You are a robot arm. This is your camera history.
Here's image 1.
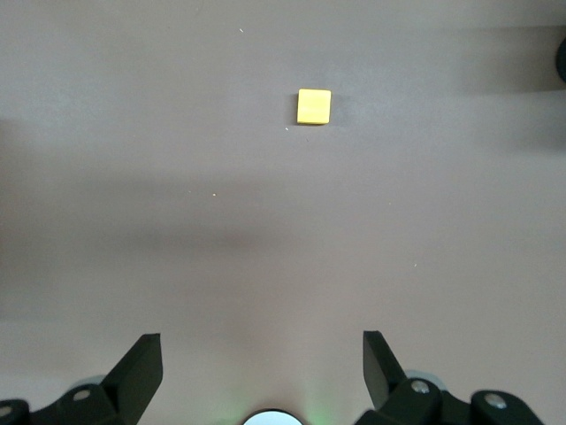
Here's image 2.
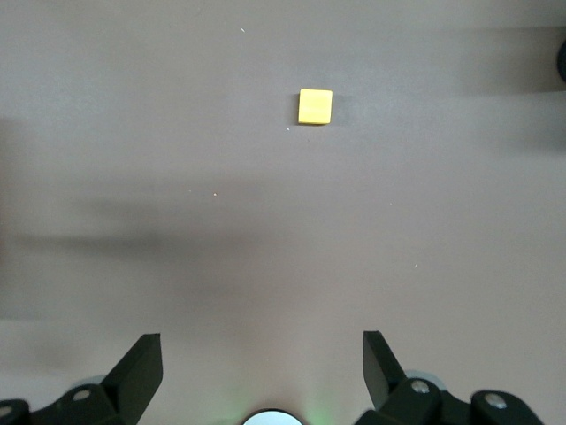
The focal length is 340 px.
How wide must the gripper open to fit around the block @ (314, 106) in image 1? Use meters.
0.052

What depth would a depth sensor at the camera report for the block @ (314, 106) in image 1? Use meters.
0.529

